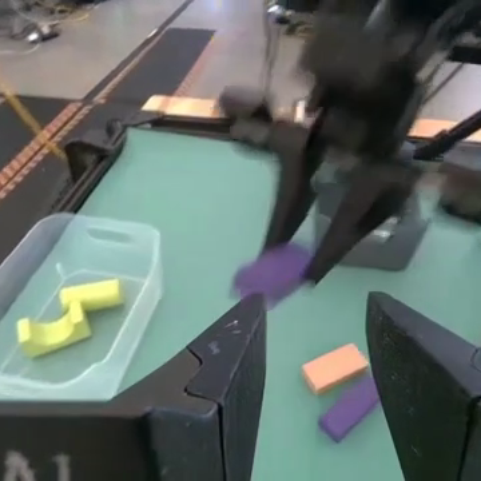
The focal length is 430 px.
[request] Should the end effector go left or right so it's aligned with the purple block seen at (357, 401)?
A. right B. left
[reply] A.
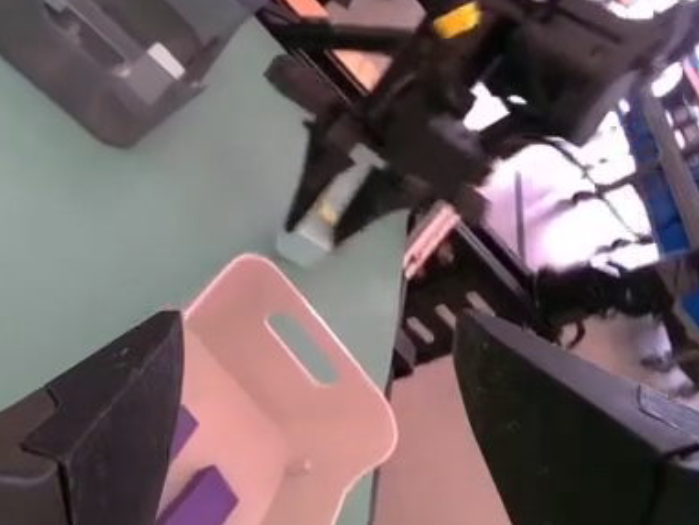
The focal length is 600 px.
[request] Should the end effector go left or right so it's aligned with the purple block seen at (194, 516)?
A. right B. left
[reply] B.
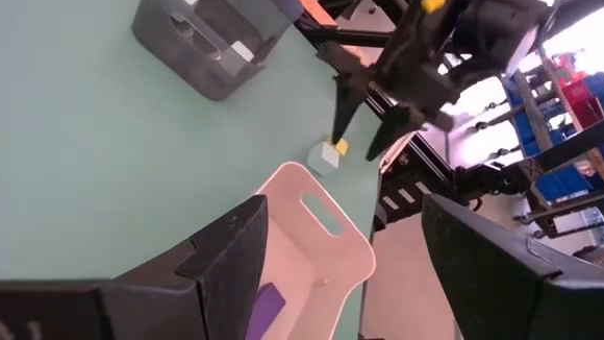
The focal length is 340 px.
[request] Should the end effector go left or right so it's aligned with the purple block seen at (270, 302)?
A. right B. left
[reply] B.
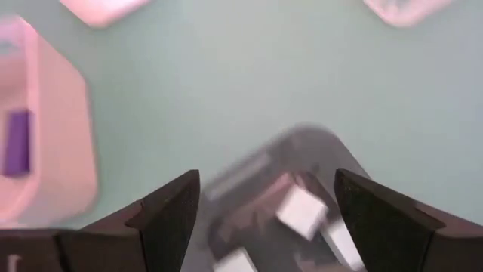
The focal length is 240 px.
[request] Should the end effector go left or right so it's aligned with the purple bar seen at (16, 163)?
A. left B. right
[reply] A.
